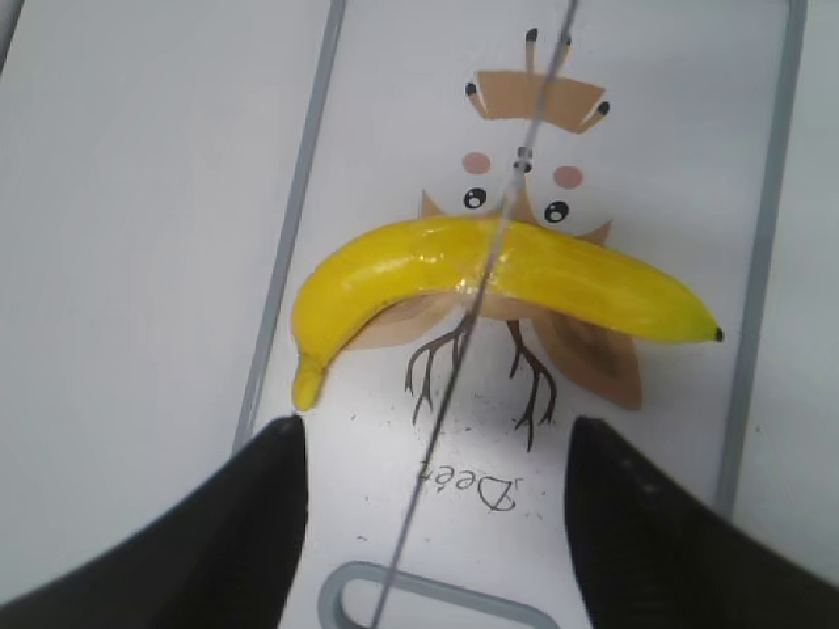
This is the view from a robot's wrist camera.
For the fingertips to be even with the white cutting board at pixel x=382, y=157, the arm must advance 8.6 inches.
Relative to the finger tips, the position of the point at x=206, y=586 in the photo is lower.
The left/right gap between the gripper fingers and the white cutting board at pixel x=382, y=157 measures 0.9 inches to the left.
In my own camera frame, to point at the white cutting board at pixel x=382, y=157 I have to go up.
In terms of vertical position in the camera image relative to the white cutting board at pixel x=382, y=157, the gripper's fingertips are further down.
